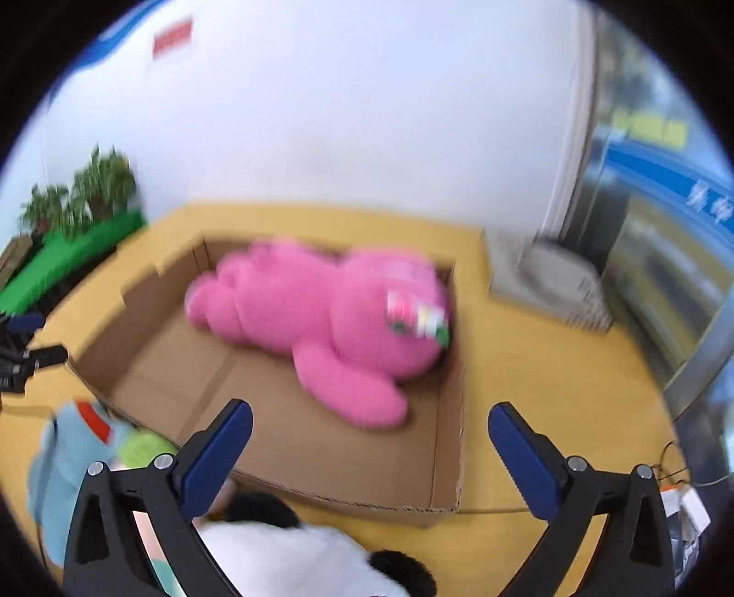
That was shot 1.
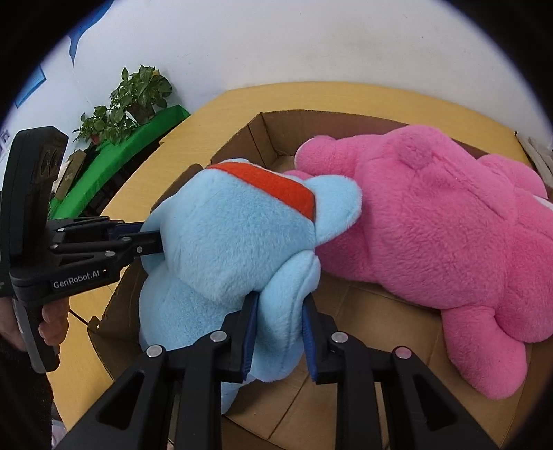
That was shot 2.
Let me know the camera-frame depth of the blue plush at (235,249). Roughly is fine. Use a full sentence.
From the lens, the blue plush at (235,249) is about 105 millimetres away.
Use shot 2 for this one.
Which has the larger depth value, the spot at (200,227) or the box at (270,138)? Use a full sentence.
From the camera's viewpoint, the farther of the spot at (200,227) and the box at (270,138) is the box at (270,138).
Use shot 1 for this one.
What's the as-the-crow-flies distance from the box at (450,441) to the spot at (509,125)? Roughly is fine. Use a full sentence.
The distance of the box at (450,441) from the spot at (509,125) is about 817 millimetres.
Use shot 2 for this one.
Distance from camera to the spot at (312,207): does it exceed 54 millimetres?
Yes
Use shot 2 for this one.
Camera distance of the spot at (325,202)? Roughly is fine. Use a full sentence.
The distance from the camera to the spot at (325,202) is 127 millimetres.
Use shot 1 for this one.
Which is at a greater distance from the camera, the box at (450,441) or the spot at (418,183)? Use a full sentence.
Ranking the box at (450,441) and the spot at (418,183) by depth, the farther comes out as the spot at (418,183).
